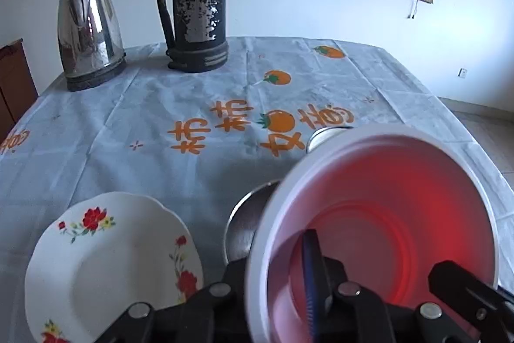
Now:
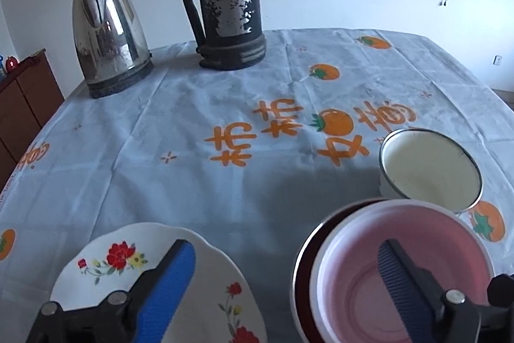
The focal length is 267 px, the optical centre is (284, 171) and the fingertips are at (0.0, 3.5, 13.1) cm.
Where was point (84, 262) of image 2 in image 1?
[63, 224]
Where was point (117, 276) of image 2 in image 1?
[90, 236]
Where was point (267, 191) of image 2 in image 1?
[216, 174]
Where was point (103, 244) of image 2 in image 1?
[80, 209]
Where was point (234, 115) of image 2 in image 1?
[194, 112]
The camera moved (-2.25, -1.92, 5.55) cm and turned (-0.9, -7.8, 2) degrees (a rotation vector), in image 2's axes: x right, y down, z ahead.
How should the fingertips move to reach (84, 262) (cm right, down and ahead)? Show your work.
Match in image 1: (63, 224)
Lens distortion: too large to triangulate
Estimated depth ~ 16.3 cm
Right of the camera ~ -16.4 cm
Down from the camera ~ 7.4 cm
From the fingertips = (right, down, depth) - fingertips = (-16.4, 7.4, 16.3) - (0.0, 3.5, 13.1) = (-16.4, 3.9, 3.2) cm
If I closed now, would that point be between the fingertips? no
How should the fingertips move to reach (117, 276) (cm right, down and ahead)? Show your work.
Match in image 1: (90, 236)
Lens distortion: too large to triangulate
Estimated depth ~ 17.2 cm
Right of the camera ~ -13.5 cm
Down from the camera ~ 8.5 cm
From the fingertips = (right, down, depth) - fingertips = (-13.5, 8.5, 17.2) - (0.0, 3.5, 13.1) = (-13.5, 5.0, 4.1) cm
If I closed now, would that point be between the fingertips? no
